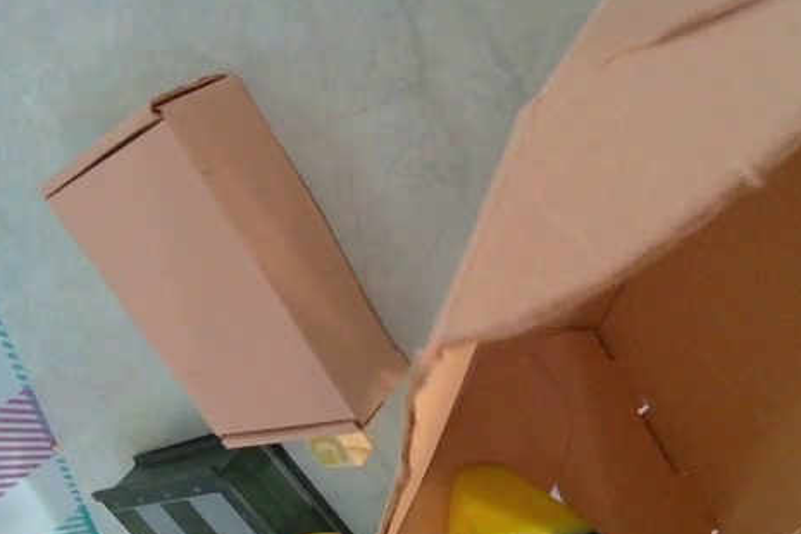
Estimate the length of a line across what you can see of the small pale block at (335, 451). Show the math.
Real size ≈ 3.1 cm
Opposite edges: (316, 456), (370, 445)
Size in the image = √((370 − 316)² + (456 − 445)²) = 55 px
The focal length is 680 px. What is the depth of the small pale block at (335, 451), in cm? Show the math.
Distance = focal length × real size / size in the image = 680 × 3.1 / 55 = 38.3 cm
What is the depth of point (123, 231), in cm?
28.8
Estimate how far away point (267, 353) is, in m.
0.29
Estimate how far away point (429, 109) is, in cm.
23.6
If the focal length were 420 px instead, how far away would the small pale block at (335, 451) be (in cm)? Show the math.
Distance = focal length × real size / size in the image = 420 × 3.1 / 55 = 23.7 cm
